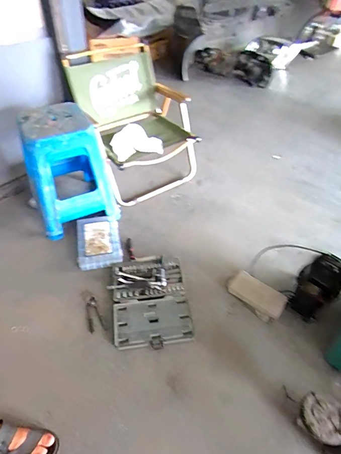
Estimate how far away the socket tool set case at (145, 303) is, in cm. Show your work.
Edge pixels: (154, 257), (154, 349)
Physical span ≈ 36.6 cm
Span in pixels = 349 − 257 = 92 px
Focal length ≈ 300 px
Depth = focal length × physical span ÷ span in pixels = 300 × 36.6 ÷ 92 = 119.3 cm
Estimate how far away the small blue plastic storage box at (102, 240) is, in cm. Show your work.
Edge pixels: (99, 216), (99, 268)
Physical span ≈ 23.9 cm
Span in pixels = 268 − 216 = 52 px
Depth = focal length × physical span ÷ span in pixels = 300 × 23.9 ÷ 52 = 137.9 cm
